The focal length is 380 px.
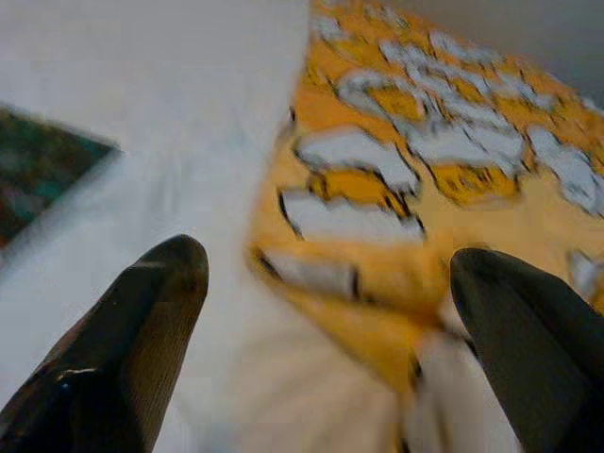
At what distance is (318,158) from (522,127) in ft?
1.52

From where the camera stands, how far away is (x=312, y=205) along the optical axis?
343mm

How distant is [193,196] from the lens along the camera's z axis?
32.7 centimetres

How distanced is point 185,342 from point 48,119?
0.34 meters

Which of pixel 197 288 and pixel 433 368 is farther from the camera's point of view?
pixel 433 368

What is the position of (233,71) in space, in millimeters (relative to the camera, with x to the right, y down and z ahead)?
(-92, -214, 537)

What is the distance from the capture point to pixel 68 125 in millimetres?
347

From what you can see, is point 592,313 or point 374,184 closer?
point 592,313

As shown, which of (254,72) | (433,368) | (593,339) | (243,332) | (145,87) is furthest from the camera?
(254,72)

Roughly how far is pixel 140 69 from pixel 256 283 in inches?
13.42

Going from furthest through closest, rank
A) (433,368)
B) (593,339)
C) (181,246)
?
(433,368), (181,246), (593,339)

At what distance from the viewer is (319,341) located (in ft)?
0.84

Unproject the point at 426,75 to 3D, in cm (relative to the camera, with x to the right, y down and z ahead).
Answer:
(24.4, -28.6, 74.0)

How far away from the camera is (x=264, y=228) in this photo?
0.30 meters

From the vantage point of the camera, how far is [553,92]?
944mm

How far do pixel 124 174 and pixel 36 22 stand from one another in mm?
323

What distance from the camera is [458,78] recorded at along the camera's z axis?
2.609ft

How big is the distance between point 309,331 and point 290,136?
0.24m

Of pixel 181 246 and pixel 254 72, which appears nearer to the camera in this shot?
pixel 181 246

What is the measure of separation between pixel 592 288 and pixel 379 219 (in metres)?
0.21

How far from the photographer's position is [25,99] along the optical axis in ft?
1.18

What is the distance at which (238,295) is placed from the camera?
0.878 feet

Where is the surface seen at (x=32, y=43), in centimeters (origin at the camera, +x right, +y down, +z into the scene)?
(-30.4, -20.6, 44.0)
